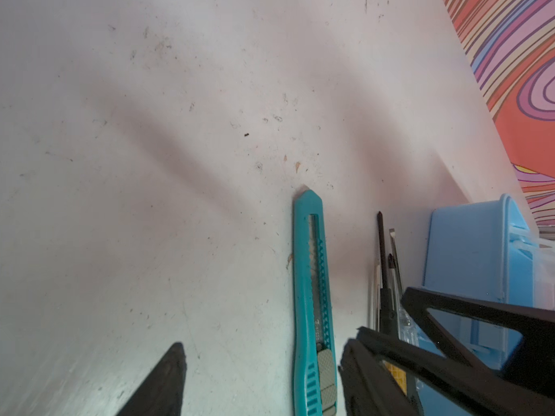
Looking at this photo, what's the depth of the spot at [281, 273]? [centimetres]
18.4 cm
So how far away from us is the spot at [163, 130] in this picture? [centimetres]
13.9 cm
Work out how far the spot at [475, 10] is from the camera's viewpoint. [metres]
0.462 m
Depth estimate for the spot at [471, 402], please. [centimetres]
10.9 cm
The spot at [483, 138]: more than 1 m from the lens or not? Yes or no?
No
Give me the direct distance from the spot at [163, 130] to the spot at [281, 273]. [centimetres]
11.1 cm
